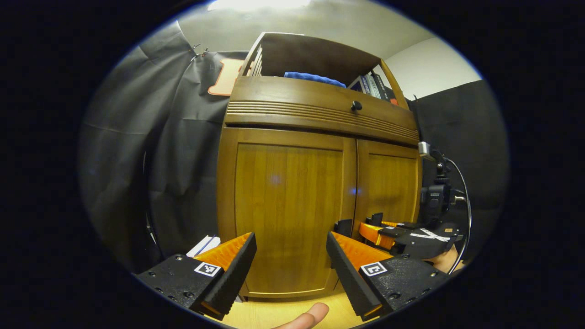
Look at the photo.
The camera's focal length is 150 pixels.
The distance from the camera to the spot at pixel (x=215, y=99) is 54.5 cm.
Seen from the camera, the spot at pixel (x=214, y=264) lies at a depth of 7.3 cm.
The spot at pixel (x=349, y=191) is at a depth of 26.9 cm.
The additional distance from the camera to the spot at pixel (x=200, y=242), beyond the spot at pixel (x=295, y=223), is 4.0 cm.
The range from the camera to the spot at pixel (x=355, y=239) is 26.3 cm.
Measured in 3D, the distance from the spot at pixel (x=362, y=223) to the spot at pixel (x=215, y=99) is 75.4 cm.
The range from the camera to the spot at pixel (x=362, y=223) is 25.8 cm.
